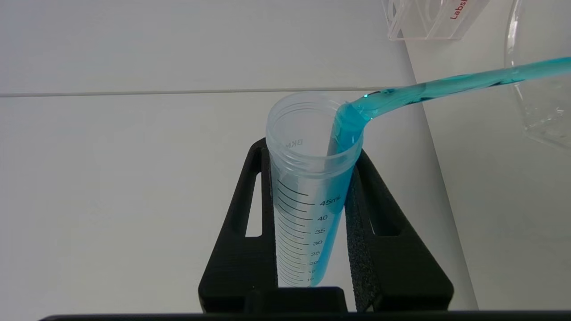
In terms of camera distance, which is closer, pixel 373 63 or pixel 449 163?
pixel 449 163

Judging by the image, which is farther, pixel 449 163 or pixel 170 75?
pixel 170 75

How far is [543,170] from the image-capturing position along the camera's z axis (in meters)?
0.219

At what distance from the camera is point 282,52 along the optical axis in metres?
0.431

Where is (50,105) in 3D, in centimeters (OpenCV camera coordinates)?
(-31.3, -7.1, 38.4)

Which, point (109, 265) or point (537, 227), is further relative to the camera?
point (109, 265)

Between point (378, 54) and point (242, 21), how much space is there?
0.218 m

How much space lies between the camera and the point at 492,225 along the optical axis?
275mm

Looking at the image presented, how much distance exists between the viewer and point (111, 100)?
38.9cm

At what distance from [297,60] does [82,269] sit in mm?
374

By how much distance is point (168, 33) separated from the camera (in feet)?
1.430

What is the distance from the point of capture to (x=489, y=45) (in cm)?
26.1

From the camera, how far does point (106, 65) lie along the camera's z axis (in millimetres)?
410

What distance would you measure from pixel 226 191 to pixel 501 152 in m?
0.283

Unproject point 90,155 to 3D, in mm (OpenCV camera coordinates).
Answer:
(-241, -4, 358)

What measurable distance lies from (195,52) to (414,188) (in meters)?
0.355

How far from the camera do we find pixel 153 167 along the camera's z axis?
35.5 cm

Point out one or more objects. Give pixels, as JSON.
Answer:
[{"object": "clear graduated test tube", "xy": [307, 191]}]
